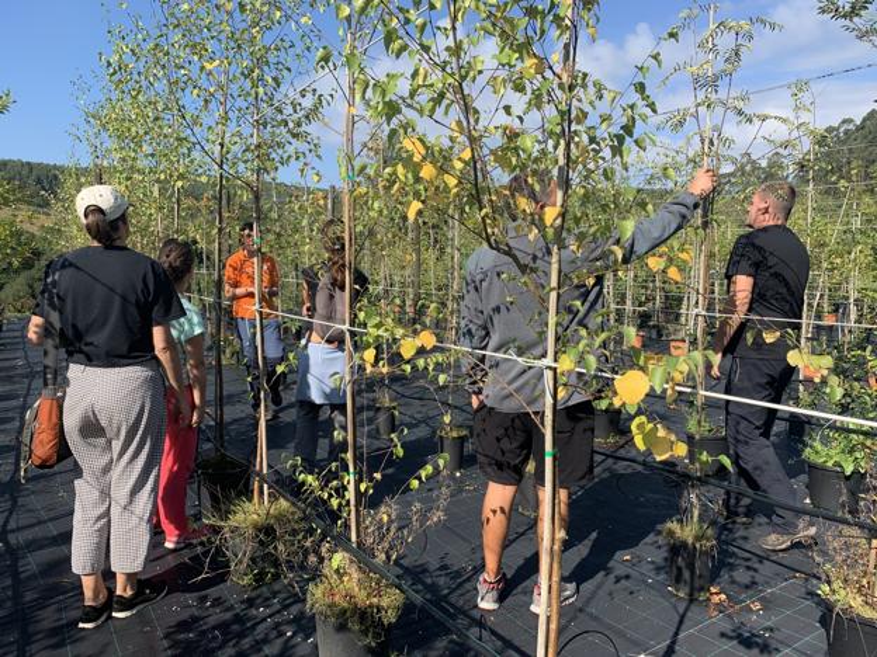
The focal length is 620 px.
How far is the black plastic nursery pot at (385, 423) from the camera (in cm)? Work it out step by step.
Edges: (385, 406), (386, 440)
Actual span ~ 34.3 cm
Span in the image = sqrt((386 - 385)**2 + (440 - 406)**2) = 34 px
Distance = focal length * actual span / span in the image = 620 * 34.3 / 34 = 625.5 cm
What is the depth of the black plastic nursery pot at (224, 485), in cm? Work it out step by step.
Edges: (220, 451), (220, 519)
Actual span ~ 39.5 cm
Span in the image = 519 - 451 = 68 px
Distance = focal length * actual span / span in the image = 620 * 39.5 / 68 = 360.1 cm
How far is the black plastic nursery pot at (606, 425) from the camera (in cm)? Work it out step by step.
Edges: (608, 408), (608, 441)
Actual span ~ 30.2 cm
Span in the image = 441 - 408 = 33 px
Distance = focal length * actual span / span in the image = 620 * 30.2 / 33 = 567.4 cm
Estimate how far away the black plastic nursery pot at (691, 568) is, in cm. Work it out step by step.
Edges: (691, 544), (691, 599)
Actual span ~ 27.3 cm
Span in the image = 599 - 544 = 55 px
Distance = focal length * actual span / span in the image = 620 * 27.3 / 55 = 307.7 cm
